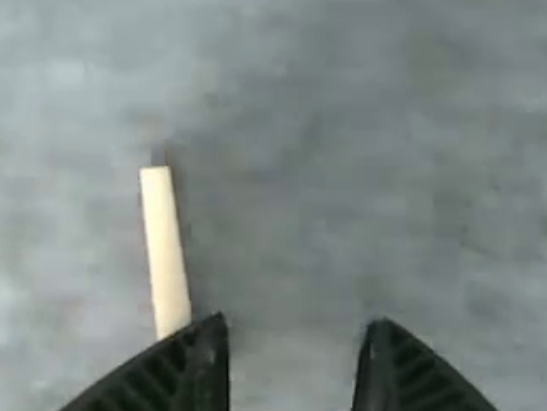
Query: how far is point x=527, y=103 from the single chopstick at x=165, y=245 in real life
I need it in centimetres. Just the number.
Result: 6.3
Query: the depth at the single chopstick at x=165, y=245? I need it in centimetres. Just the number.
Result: 12.5
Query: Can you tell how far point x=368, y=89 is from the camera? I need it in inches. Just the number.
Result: 4.8
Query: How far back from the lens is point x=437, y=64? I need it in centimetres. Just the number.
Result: 12.0
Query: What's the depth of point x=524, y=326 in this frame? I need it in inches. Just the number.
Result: 5.0
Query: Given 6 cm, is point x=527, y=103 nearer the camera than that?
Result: no
